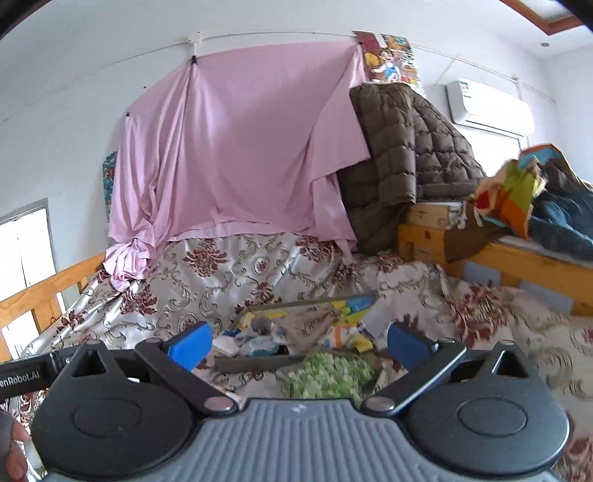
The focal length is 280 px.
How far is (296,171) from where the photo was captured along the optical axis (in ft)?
4.001

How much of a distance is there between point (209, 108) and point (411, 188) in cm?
99.5

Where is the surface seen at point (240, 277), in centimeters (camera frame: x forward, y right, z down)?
(81.8, -17.9, 5.8)

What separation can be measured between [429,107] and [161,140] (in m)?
1.232

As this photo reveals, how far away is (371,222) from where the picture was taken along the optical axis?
910mm

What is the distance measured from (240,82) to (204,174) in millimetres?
519

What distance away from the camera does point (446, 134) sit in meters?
0.866

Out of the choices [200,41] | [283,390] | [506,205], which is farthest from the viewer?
[200,41]

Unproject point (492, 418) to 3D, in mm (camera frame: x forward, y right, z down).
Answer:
(42, 43, 36)

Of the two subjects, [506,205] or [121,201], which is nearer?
[506,205]

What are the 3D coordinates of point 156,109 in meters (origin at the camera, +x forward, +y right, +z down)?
(1.109, -0.731, -0.754)

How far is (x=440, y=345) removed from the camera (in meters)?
0.085

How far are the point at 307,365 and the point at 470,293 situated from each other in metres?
0.331

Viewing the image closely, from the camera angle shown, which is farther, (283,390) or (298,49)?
(298,49)

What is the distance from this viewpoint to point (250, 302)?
74.7cm

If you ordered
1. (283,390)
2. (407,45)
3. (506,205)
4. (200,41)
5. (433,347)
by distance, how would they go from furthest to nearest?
(407,45) → (200,41) → (506,205) → (283,390) → (433,347)

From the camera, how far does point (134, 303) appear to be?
0.699 metres

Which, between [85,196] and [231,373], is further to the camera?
[85,196]

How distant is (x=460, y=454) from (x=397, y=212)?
90.8cm

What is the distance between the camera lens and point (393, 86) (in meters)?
0.875

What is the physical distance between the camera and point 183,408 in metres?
0.052

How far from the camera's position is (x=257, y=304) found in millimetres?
746

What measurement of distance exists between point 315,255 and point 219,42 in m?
1.269
